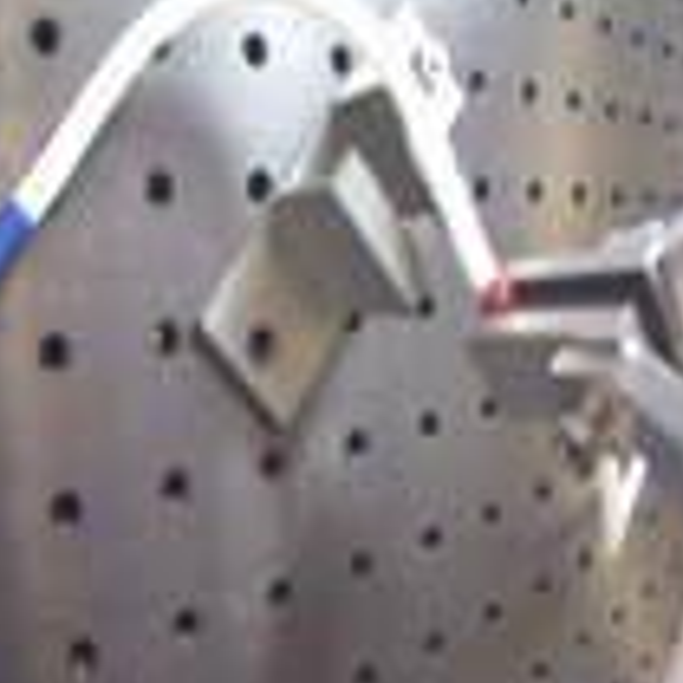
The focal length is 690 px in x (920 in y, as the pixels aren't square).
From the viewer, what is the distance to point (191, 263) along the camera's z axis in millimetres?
150

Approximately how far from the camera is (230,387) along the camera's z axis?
6.15 inches

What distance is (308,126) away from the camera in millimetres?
166

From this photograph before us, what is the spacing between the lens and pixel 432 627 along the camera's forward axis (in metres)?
0.194

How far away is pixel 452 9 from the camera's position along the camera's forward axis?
19.2 cm

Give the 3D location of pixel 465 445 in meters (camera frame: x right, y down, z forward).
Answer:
(0.036, 0.023, 0.199)

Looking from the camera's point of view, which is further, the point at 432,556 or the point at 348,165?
the point at 432,556

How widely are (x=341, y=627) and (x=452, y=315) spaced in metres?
0.073

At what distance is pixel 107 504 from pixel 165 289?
0.037 metres

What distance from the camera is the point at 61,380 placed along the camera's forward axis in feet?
0.438

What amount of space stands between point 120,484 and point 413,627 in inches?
3.63

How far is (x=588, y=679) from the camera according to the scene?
0.243m

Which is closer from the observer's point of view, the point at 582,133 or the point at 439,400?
the point at 439,400

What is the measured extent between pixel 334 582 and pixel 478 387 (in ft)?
0.205

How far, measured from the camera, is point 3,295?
12.6cm

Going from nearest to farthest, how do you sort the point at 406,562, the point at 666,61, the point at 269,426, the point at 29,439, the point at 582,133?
1. the point at 29,439
2. the point at 269,426
3. the point at 406,562
4. the point at 582,133
5. the point at 666,61

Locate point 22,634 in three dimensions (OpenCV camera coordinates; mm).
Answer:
(-67, 46, 129)

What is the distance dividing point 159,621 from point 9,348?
0.186ft

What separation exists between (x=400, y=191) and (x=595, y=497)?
5.05 inches

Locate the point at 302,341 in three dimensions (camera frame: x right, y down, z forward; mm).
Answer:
(-9, 0, 163)

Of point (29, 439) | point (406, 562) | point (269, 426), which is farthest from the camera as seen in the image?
point (406, 562)

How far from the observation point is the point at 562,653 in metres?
0.232

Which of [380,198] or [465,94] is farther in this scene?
[465,94]
